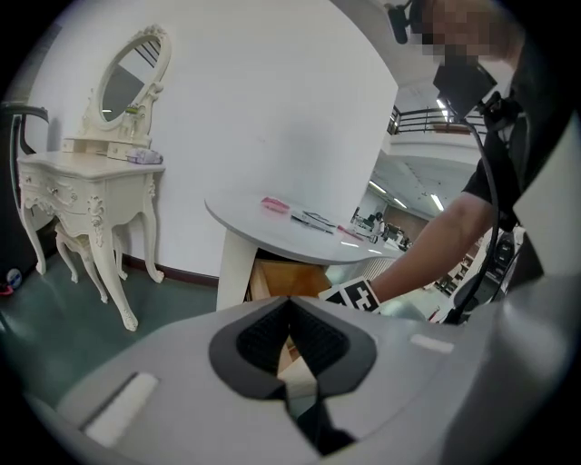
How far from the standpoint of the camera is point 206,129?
52.3 cm

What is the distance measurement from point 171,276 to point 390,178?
18.000ft

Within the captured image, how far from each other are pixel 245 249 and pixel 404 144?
343.8cm

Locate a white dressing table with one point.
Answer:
(92, 183)

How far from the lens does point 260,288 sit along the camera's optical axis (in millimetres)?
301

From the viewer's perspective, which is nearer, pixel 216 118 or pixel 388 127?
pixel 216 118

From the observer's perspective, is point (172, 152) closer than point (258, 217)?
No

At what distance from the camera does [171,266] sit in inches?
29.75

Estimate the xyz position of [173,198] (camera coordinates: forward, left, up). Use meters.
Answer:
(0.607, 0.628, 0.183)

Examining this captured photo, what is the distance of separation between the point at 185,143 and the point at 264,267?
28.27 inches

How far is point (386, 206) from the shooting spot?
6.47 meters

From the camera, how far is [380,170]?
11.949ft

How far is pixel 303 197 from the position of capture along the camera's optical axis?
32.19 inches

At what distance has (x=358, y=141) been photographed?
29.70 inches

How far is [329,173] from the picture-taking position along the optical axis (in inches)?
31.47

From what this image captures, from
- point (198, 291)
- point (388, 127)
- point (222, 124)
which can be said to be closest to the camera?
point (222, 124)

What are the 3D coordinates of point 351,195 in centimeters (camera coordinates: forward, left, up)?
(91.2, -44.3, 25.9)

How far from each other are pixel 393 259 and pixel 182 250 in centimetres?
113.8
